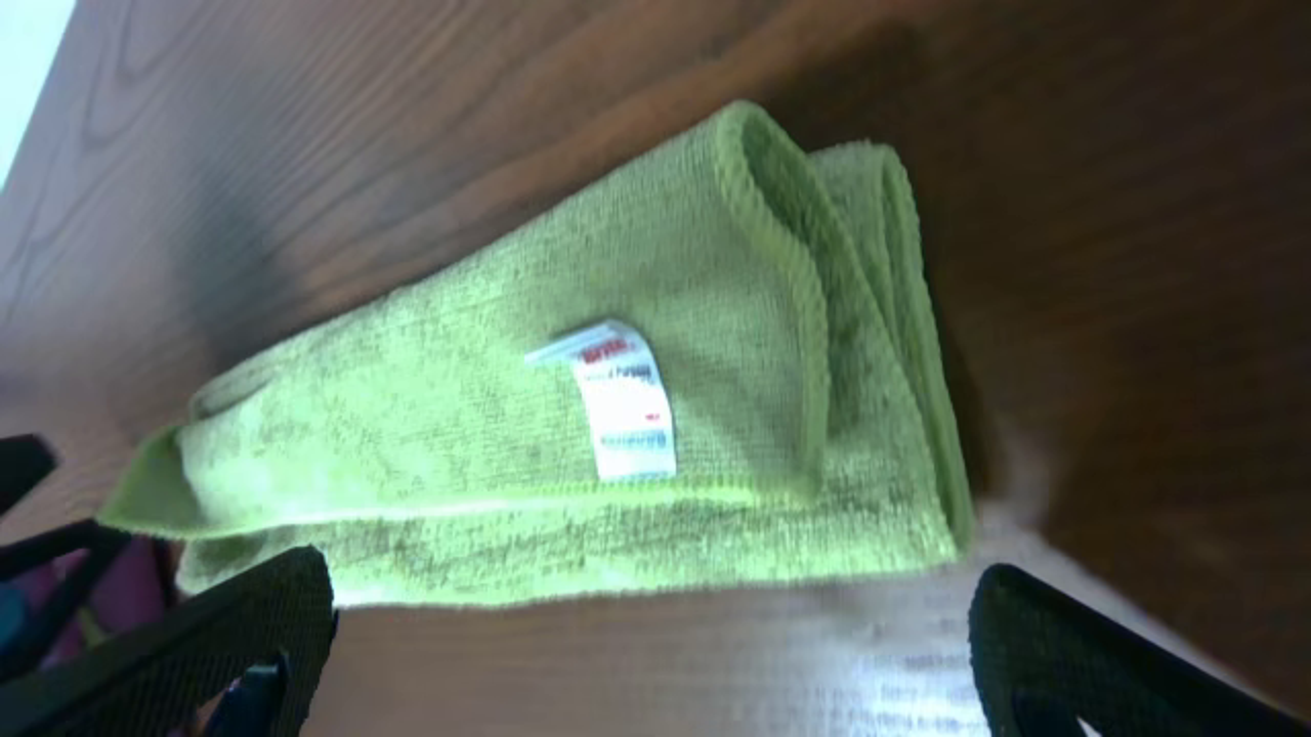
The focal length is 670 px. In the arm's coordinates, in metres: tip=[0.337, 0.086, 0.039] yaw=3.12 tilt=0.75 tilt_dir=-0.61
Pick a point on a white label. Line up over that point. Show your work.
White label: at (607, 351)
Where the gripper would land: (758, 553)
Gap right in the picture ≈ -0.028 m
Gap up in the picture ≈ 0.036 m
Picture right, in the arm's axes = (cos(yaw), sin(yaw)) = (cos(3.12), sin(3.12)) = (-1.000, 0.022)
Picture up, in the arm's axes = (-sin(yaw), cos(yaw)) = (-0.022, -1.000)
Move = gap right · picture right + gap up · picture up = -0.028 · (-1.000, 0.022) + 0.036 · (-0.022, -1.000) = (0.027, -0.037) m
Target = tip + move = (0.337, 0.086) + (0.027, -0.037) = (0.364, 0.049) m
Length of the move = √(0.027² + (-0.037)²) = 0.046 m
Lined up before moving (within 0.02 m)? 0.046 ≥ 0.02, so no
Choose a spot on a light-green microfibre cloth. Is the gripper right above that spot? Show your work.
Light-green microfibre cloth: at (379, 447)
Where the gripper would land: (758, 553)
Gap right in the picture ≈ -0.110 m
Gap up in the picture ≈ 0.010 m
Picture right, in the arm's axes = (cos(yaw), sin(yaw)) = (cos(3.12), sin(3.12)) = (-1.000, 0.022)
Picture up, in the arm's axes = (-sin(yaw), cos(yaw)) = (-0.022, -1.000)
Move = gap right · picture right + gap up · picture up = -0.110 · (-1.000, 0.022) + 0.010 · (-0.022, -1.000) = (0.110, -0.012) m
Target = tip + move = (0.337, 0.086) + (0.110, -0.012) = (0.447, 0.074) m
Length of the move = √(0.110² + (-0.012)²) = 0.111 m
Lined up (within 0.02 m)? 0.111 ≥ 0.02, so no
